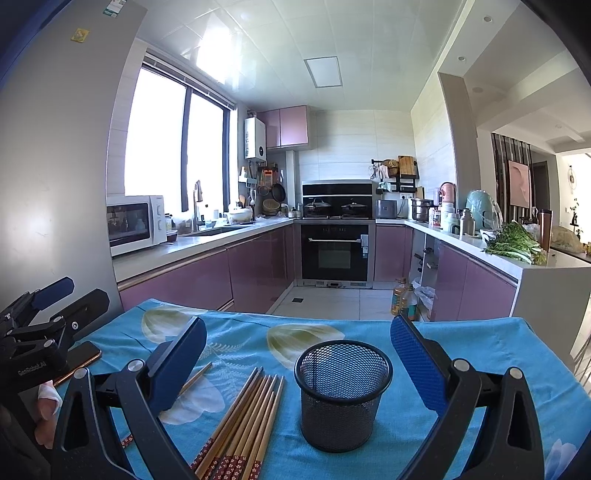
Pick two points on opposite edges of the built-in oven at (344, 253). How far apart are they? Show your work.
Actual size ≈ 85.2 cm
Edge pixels: (298, 252), (374, 254)
Size in the image = √((374 − 298)² + (254 − 252)²) = 76 px
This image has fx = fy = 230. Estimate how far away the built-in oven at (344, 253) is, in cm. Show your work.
Depth = focal length × actual size ÷ size in the image = 230 × 85.2 ÷ 76 = 257.8 cm
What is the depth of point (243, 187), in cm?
244.3
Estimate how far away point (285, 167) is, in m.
2.939
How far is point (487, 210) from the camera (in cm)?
117.7
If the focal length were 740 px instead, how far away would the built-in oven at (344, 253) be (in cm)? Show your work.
Depth = focal length × actual size ÷ size in the image = 740 × 85.2 ÷ 76 = 829.6 cm
